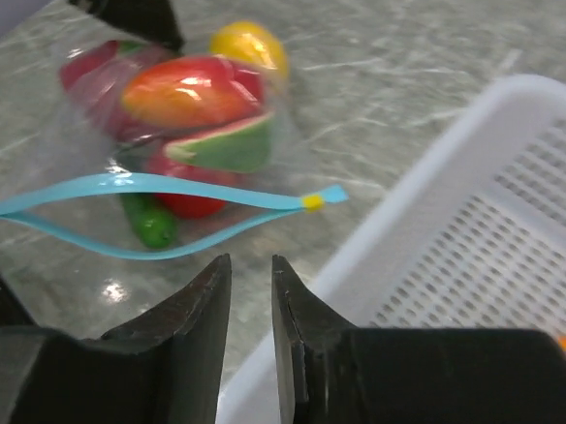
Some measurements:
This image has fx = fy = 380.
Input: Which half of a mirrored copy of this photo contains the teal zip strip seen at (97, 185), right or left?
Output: Right.
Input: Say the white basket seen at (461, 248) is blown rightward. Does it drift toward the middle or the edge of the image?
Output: The edge.
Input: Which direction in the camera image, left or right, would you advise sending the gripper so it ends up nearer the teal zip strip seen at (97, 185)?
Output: Left.
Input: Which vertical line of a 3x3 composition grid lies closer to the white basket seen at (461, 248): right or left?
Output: Right.
